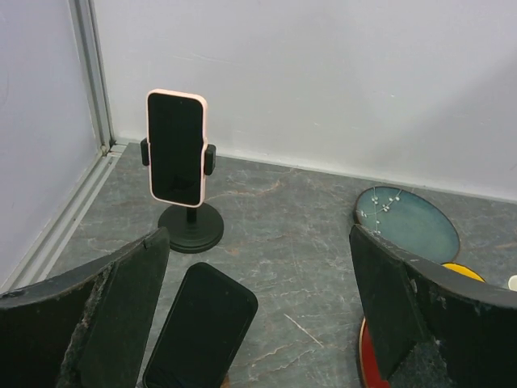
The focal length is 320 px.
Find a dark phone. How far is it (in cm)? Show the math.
Pixel: (203, 323)
Endpoints: (166, 321), (237, 352)
Span in the image = √((237 − 166)² + (352 − 321)²) = 77 px
True span ≈ 7.5 cm
Distance = focal length × true span / span in the image = 320 × 7.5 / 77 = 31.2 cm
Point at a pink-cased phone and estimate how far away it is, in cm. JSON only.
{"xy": [176, 148], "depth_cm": 39.9}
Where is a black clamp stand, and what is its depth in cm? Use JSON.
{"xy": [190, 228], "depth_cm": 53.2}
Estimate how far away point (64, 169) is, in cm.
59.3
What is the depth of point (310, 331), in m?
0.452
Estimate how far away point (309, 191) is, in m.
0.686
